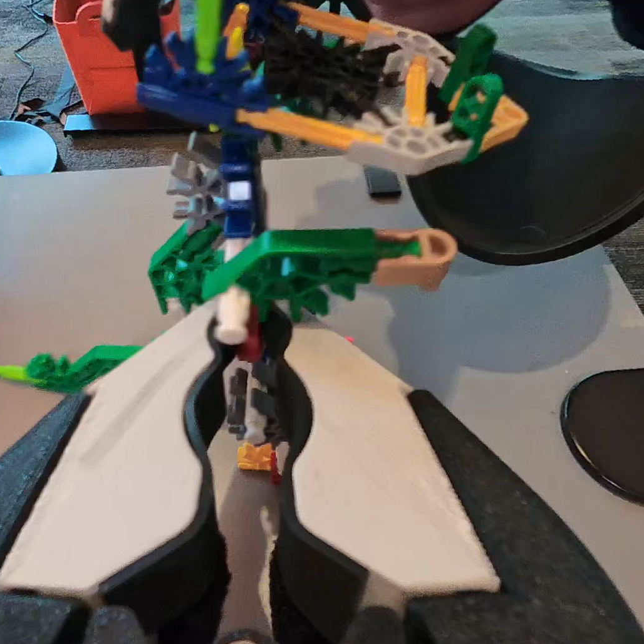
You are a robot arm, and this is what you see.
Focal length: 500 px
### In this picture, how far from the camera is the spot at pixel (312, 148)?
Approximately 86.3cm.

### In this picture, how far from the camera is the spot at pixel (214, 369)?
Approximately 9.9cm.

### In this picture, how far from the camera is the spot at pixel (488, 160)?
Approximately 21.8cm.

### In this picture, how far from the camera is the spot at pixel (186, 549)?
Approximately 6.5cm.

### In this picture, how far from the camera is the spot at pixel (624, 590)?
Approximately 19.8cm.

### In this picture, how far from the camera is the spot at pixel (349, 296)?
Approximately 10.7cm.

